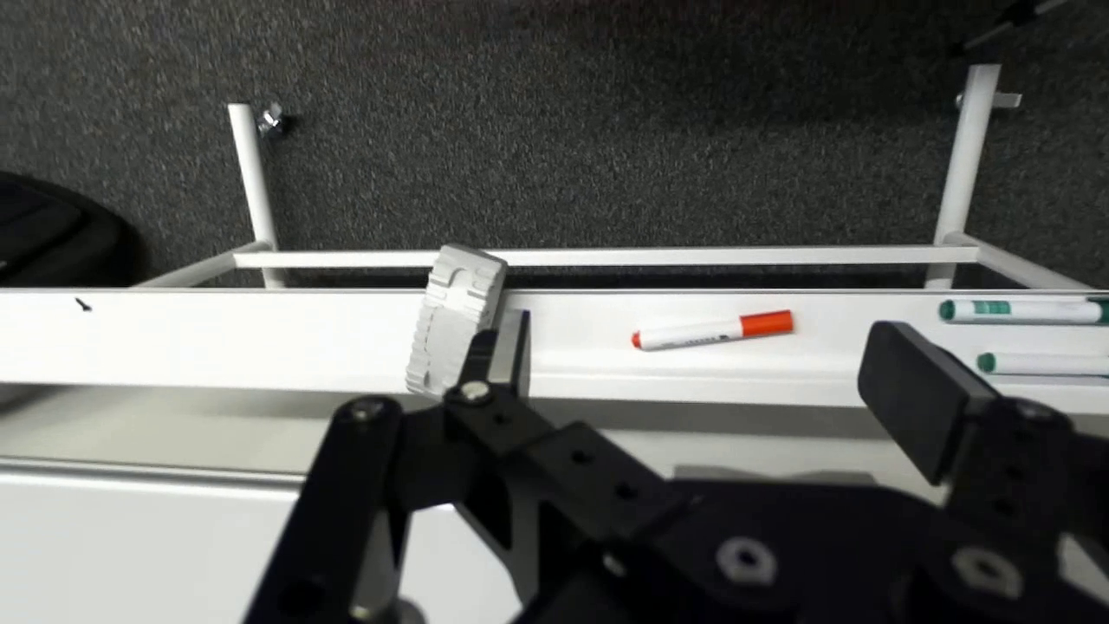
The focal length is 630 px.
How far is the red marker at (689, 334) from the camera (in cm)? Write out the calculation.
Actual size ≈ 13.4 cm
Edge pixels: (631, 342), (794, 320)
Apparent size = √((794 - 631)² + (342 - 320)²) = 164 px
Depth = focal length × actual size / apparent size = 630 × 13.4 / 164 = 51.5 cm
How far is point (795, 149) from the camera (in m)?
1.09
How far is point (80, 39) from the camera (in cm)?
123.8
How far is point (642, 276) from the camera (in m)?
1.20
